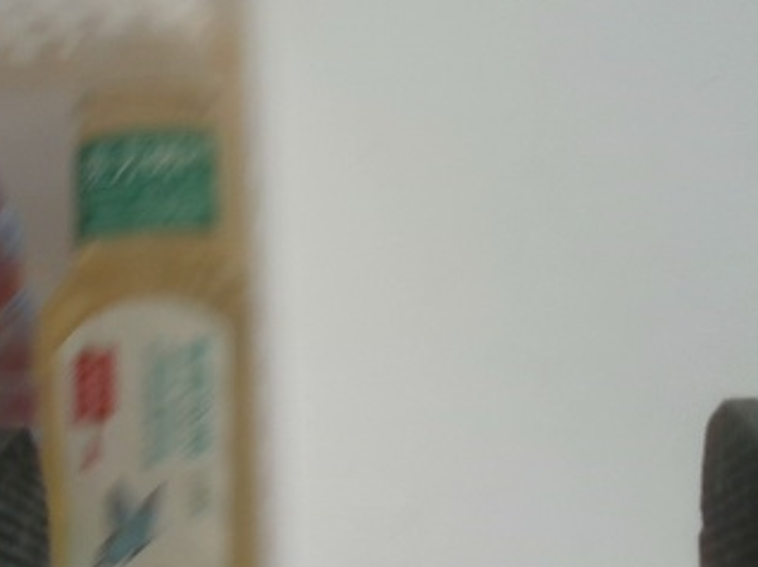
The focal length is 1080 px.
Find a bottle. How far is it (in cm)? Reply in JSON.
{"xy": [144, 318], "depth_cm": 25.1}
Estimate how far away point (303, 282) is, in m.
0.354
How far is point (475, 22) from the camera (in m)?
0.370
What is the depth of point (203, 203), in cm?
26.3
